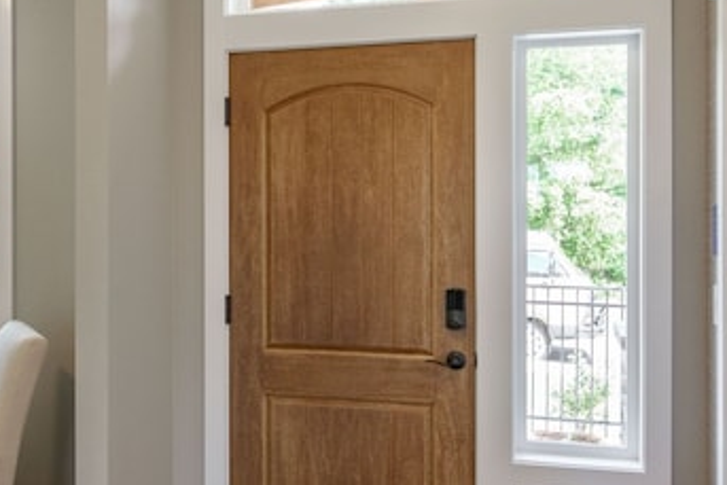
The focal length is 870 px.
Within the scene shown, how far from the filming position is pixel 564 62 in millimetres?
3057

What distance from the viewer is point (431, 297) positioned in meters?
3.05

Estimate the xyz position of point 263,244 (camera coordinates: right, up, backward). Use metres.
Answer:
(-0.37, -0.01, -3.18)

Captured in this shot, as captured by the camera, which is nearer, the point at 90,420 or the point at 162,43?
the point at 90,420

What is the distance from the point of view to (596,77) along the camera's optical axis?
304cm

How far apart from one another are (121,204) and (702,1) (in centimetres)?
194

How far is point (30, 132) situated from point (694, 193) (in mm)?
2453

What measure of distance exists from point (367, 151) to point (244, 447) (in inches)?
46.1

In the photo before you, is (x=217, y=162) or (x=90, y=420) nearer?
(x=90, y=420)

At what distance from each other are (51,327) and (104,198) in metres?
0.93

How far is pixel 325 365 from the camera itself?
10.2ft

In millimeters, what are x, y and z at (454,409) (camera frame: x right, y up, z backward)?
(313, -580, -3018)

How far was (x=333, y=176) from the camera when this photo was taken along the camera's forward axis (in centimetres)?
313

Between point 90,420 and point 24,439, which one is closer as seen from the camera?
point 90,420

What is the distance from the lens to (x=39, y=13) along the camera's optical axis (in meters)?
3.44

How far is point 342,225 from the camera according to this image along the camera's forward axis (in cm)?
312

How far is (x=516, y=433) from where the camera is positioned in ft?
9.89

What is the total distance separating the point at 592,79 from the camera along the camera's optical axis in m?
3.04

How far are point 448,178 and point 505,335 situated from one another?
57 cm

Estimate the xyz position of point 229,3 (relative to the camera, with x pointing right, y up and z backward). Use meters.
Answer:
(-0.49, 0.87, -3.25)

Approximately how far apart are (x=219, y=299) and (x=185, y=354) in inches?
10.1
